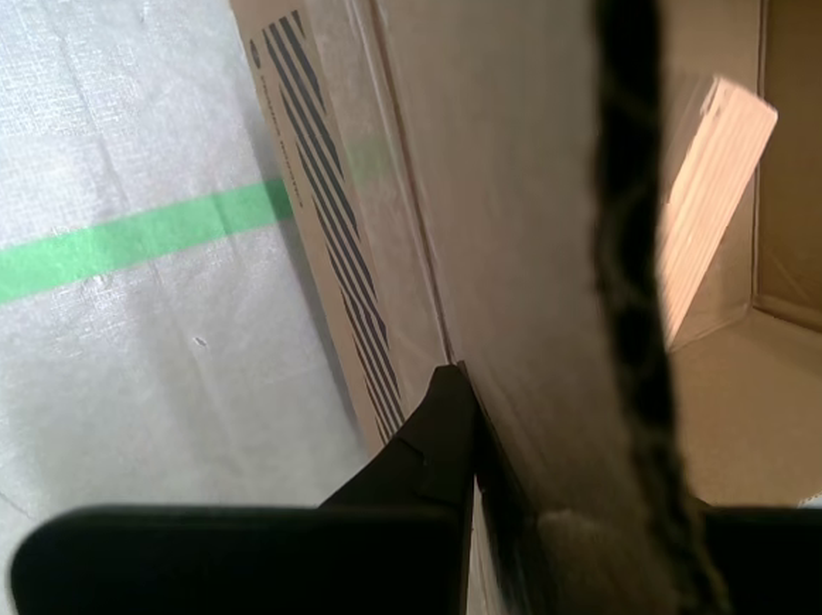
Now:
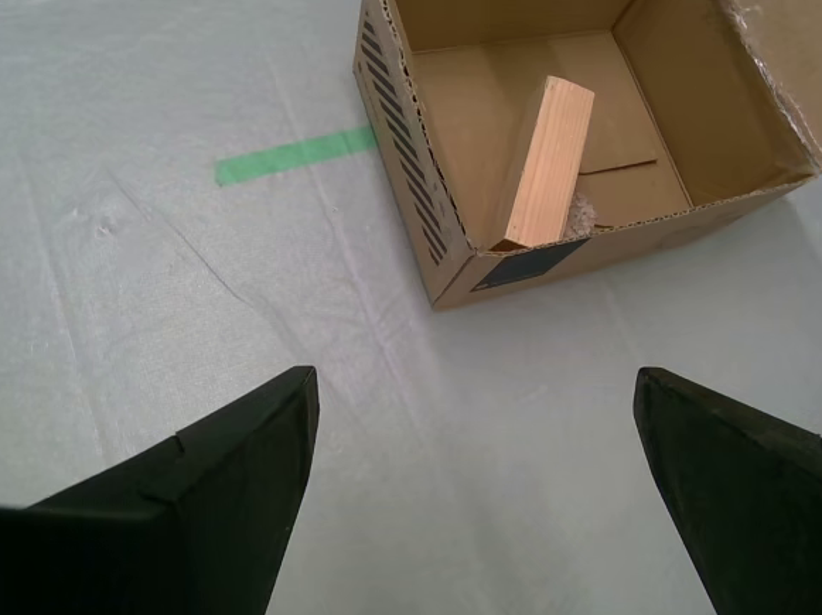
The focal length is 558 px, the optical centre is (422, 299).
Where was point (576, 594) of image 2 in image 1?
out of view
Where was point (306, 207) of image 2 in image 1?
[151, 338]
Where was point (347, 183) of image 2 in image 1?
[222, 290]
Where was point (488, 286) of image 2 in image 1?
hidden
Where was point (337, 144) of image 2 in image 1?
[205, 219]
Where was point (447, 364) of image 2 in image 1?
hidden
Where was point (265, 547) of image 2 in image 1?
on the gripper
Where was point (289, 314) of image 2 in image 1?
hidden
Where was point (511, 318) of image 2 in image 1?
hidden
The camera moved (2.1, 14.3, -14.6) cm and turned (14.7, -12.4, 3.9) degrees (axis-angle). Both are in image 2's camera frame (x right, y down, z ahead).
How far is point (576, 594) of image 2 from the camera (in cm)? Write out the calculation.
In image 1: out of view, so can't triangulate
Depth by eye ≈ 34.0 cm
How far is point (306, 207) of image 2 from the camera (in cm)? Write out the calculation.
In image 1: (151, 338)
Lens distortion: small
Corrected for the turn = (151, 338) rotated by (-14.7, 12.4, -3.9) degrees = (286, 494)
Shift in y = 494 - 207 = 287 px
Pixels from centre = 494 - 299 = 195 px
Depth = (focal length × move down - pixels from centre × move ahead) / shift = (558 × 14.3 - 195 × (-14.6)) / 287 = (7979.4 - (-2847)) / 287 = 10826.4 / 287 = 37.7 cm
